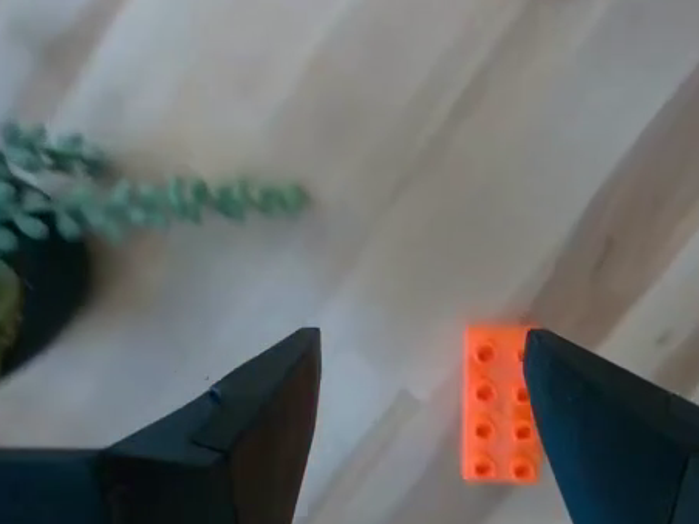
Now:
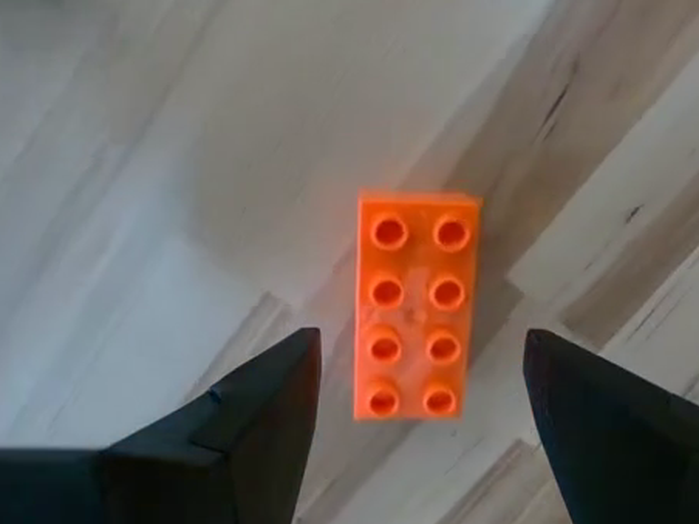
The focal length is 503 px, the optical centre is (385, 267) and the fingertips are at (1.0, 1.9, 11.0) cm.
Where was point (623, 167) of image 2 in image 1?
[652, 307]
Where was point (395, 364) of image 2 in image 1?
[491, 441]
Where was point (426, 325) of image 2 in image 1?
[511, 416]
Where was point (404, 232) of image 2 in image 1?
[495, 353]
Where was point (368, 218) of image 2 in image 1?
[472, 343]
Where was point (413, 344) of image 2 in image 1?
[503, 428]
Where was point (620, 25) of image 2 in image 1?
[640, 213]
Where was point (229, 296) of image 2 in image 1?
[379, 391]
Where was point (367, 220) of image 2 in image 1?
[471, 344]
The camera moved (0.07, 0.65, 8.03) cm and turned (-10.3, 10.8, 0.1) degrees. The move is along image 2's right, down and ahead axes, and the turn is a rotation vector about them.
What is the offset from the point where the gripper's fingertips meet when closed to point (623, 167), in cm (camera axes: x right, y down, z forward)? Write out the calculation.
In image 1: (652, 307)
Lens distortion: small
Corrected for the turn = (652, 307) rotated by (10.3, -10.8, -0.1) degrees = (541, 216)
Disparity in x = 541 - 623 = -82 px
Pixels from centre = 541 - 385 = 156 px
Depth = (focal length * move right - pixels from centre * move ahead) / disparity = (503 * 0.07 - 156 * 8.03) / (-82) = (35.21 - 1252.68) / (-82) = -1217.47 / (-82) = 14.8 cm
Right of the camera = (x - centre x) * depth / focal length = (623 - 385) * 14.8 / 503 = 7.0 cm
Down from the camera = (y - centre y) * depth / focal length = (167 - 267) * 14.8 / 503 = -2.9 cm
Offset = (right, down, depth) - fingertips = (7.0, -2.9, 14.8) - (1.0, 1.9, 11.0) = (6.0, -4.8, 3.8) cm
Between the fingers? no
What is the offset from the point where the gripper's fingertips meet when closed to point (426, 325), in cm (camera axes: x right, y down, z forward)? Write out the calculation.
In image 1: (511, 416)
Lens distortion: small, but there's too little parallax to triangulate reliably
Depth ~ 13.7 cm
Right of the camera = (x - centre x) * depth / focal length = (426 - 385) * 13.7 / 503 = 1.1 cm
Down from the camera = (y - centre y) * depth / focal length = (325 - 267) * 13.7 / 503 = 1.6 cm
Offset = (right, down, depth) - fingertips = (1.1, 1.6, 13.7) - (1.0, 1.9, 11.0) = (0.1, -0.3, 2.7) cm
Between the fingers? no
